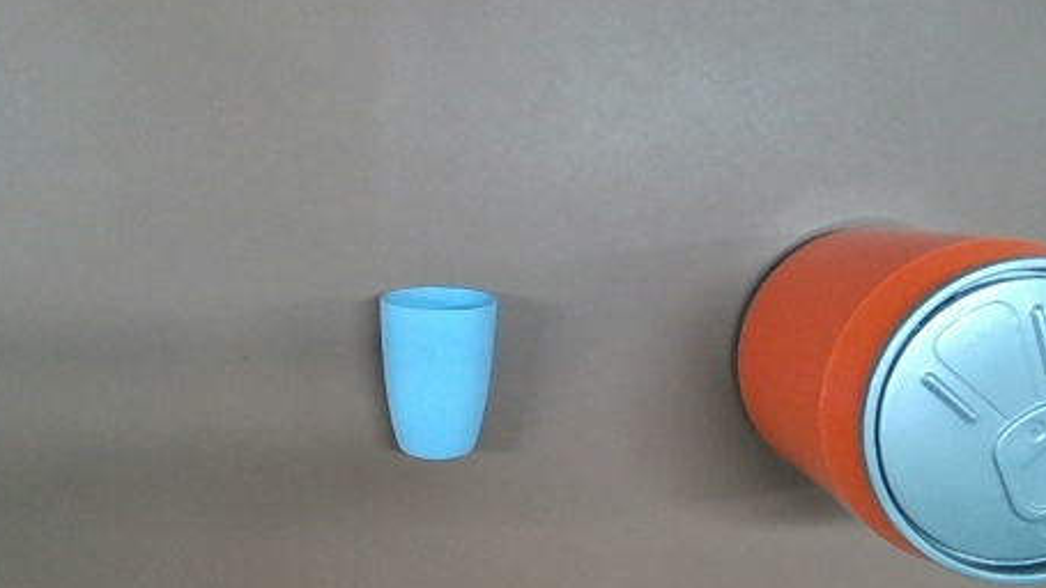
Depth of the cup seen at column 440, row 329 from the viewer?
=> Approximately 56.6 cm.
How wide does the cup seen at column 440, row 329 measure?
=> Approximately 7.0 cm.
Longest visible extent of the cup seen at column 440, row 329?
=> Approximately 11.8 cm.
